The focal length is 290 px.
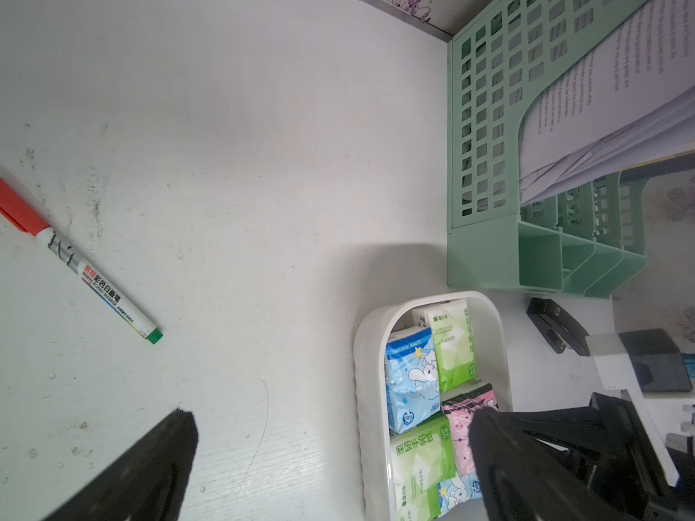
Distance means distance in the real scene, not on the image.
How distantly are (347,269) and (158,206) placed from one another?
0.586ft

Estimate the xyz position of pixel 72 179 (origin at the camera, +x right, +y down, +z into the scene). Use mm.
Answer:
(-198, -55, 201)

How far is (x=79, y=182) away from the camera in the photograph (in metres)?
0.203

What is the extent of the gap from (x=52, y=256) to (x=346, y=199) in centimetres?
24.3

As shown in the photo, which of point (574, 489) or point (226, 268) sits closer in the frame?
point (574, 489)

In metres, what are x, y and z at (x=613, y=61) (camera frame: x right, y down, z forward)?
(0.219, -0.154, 0.249)

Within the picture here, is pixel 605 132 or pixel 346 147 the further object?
pixel 346 147

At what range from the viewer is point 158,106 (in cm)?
23.1

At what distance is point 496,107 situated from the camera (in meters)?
0.344

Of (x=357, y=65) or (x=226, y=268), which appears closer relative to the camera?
(x=226, y=268)

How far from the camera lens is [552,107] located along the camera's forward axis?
0.293 metres

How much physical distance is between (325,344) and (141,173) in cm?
21.0

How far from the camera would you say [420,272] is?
14.11 inches

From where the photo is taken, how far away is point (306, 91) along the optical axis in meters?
0.300

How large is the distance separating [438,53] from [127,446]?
524mm

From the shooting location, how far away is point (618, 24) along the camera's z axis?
0.254 m

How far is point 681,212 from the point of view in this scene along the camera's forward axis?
0.583 metres
